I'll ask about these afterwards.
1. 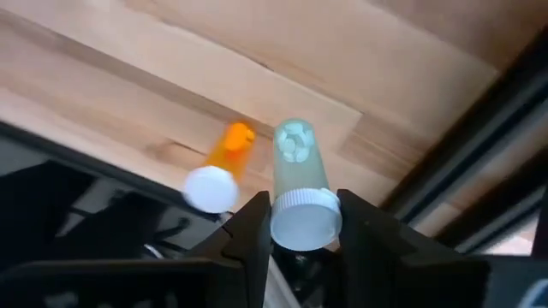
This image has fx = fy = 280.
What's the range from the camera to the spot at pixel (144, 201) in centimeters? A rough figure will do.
25 centimetres
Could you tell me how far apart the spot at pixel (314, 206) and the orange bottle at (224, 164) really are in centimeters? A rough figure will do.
7 centimetres
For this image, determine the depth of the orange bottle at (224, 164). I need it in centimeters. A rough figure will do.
15 centimetres
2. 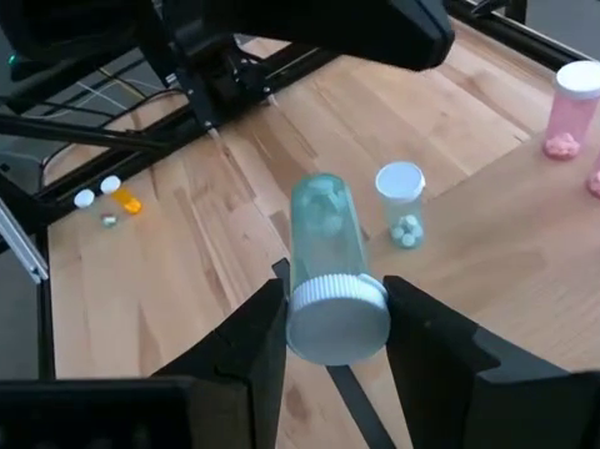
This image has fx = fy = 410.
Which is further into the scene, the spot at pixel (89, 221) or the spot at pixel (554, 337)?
the spot at pixel (89, 221)
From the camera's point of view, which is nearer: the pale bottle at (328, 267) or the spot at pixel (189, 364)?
the spot at pixel (189, 364)
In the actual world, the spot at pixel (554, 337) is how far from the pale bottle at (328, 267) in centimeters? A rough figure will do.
18 centimetres
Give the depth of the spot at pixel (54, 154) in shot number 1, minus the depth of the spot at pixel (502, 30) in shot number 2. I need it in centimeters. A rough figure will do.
-33 centimetres
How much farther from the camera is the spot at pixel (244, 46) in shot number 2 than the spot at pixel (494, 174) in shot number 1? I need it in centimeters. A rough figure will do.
58 centimetres
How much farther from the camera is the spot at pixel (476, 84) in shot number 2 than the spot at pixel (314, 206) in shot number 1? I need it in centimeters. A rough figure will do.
44 centimetres
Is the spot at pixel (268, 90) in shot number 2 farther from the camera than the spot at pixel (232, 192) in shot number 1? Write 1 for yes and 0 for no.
1
